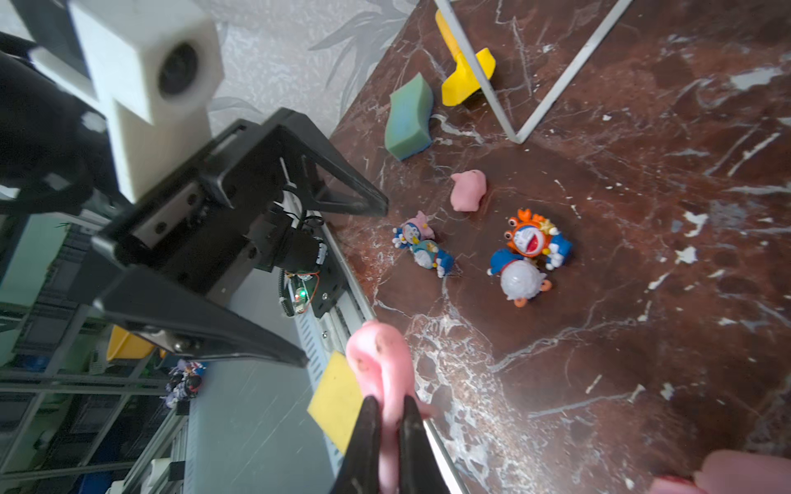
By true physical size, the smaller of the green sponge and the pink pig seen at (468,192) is the pink pig.
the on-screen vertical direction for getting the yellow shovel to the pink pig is down
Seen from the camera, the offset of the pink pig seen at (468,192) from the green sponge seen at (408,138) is 54 mm right, 87 mm down and 91 mm back.
